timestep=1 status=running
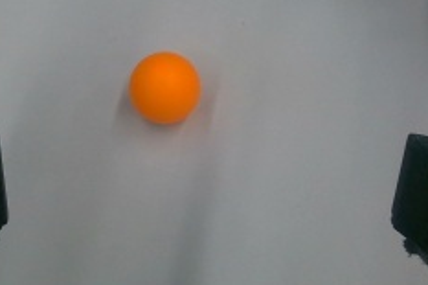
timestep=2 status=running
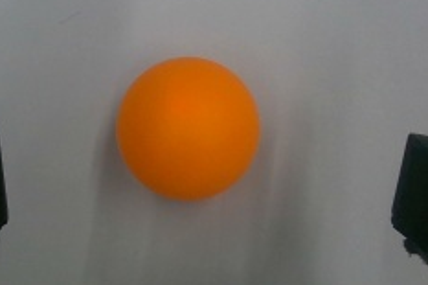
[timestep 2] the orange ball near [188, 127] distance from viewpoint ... 4.0 inches.
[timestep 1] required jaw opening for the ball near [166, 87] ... 1.6 inches.
